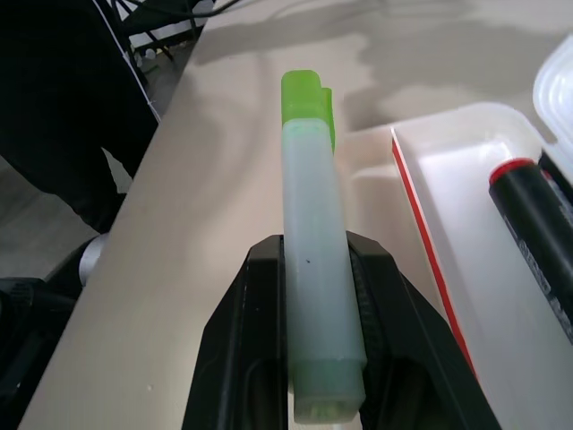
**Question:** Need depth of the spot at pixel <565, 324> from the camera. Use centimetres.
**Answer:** roughly 10.5 centimetres

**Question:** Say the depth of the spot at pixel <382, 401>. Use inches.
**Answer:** roughly 2.4 inches

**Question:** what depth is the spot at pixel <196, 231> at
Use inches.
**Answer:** roughly 7.1 inches

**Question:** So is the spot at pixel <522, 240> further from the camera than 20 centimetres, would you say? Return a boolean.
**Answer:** false

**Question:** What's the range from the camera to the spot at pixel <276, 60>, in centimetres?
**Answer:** roughly 27.2 centimetres

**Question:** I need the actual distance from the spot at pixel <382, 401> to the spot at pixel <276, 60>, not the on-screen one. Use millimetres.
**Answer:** roughly 262 millimetres

